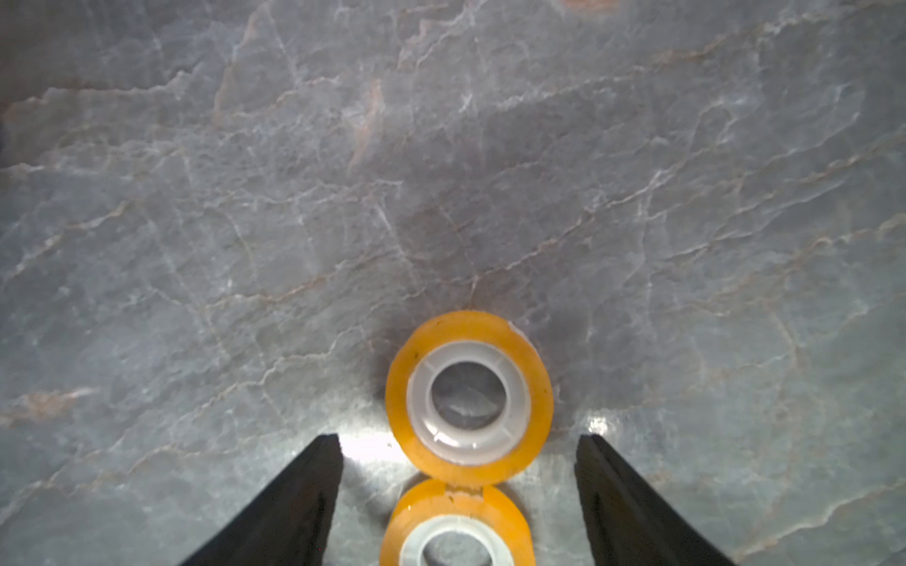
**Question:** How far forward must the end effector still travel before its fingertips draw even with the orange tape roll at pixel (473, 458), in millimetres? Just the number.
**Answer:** 8

